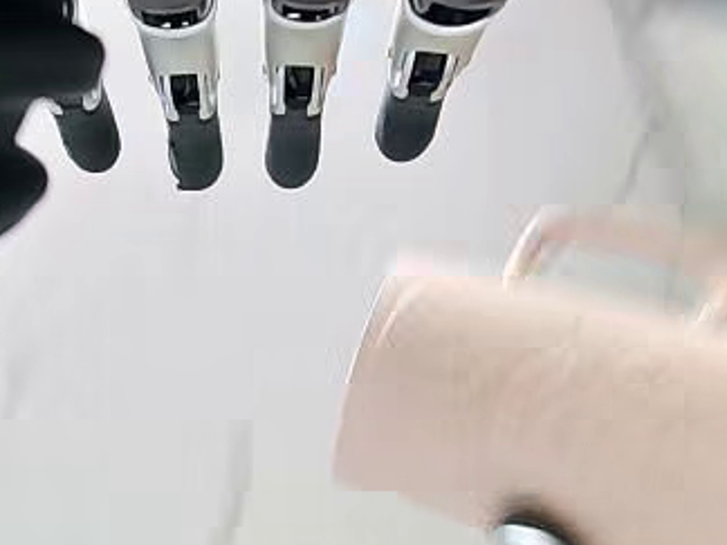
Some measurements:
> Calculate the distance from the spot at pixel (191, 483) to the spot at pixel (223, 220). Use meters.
About 0.374 meters, straight-line.
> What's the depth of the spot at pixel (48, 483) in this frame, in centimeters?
The depth is 93.4 centimeters.
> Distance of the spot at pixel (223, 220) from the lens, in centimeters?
Looks like 91.1 centimeters.
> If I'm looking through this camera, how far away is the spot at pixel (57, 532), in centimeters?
Its depth is about 95.0 centimeters.
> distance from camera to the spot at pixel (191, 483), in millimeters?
965 millimeters.
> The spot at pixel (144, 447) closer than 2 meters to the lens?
Yes
